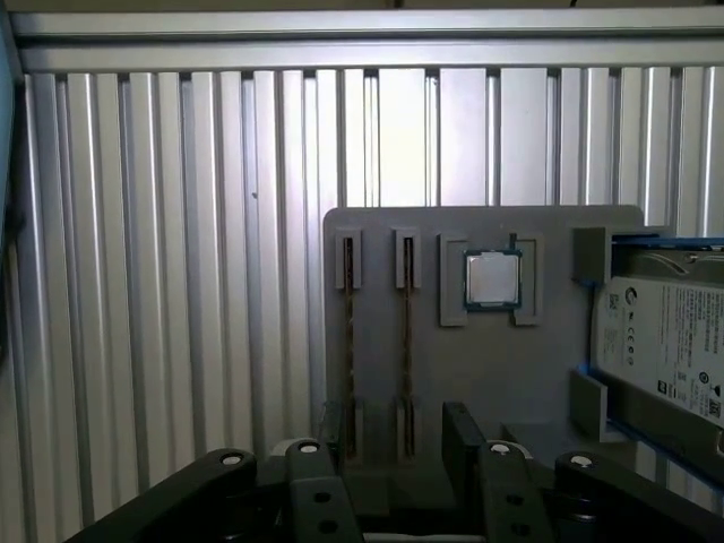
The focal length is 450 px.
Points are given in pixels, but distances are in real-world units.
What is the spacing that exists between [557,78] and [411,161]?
10.9 cm

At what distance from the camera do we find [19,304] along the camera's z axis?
0.963 feet

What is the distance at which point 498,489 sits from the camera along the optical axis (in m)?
0.091

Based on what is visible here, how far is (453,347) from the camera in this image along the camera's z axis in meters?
0.288

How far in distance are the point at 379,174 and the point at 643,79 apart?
0.181 meters

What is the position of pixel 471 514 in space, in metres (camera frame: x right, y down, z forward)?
(0.026, 0.057, 0.106)

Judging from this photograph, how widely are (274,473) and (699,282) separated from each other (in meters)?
0.197

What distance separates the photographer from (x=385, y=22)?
280 millimetres

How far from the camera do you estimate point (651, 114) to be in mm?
287

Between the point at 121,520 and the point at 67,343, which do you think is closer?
the point at 121,520

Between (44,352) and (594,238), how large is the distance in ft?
1.173

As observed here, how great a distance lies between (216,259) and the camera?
11.50 inches

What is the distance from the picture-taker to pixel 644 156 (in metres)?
0.289

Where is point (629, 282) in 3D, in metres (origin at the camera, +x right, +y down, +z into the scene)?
(0.147, 0.003, 0.244)

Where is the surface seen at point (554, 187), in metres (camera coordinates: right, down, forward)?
(0.126, -0.059, 0.291)

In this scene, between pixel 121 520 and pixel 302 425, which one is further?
pixel 302 425

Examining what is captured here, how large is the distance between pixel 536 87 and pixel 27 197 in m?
0.337

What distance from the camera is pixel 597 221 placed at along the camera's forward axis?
0.930ft

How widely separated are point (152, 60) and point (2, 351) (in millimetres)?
216

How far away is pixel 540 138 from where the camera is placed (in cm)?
28.7
